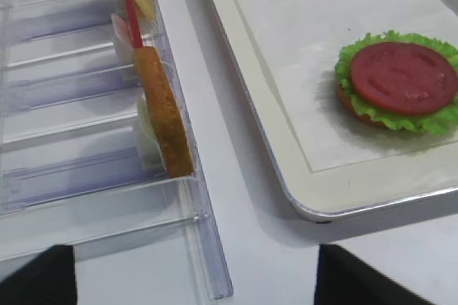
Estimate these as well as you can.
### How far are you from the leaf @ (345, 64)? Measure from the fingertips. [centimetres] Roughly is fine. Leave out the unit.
30

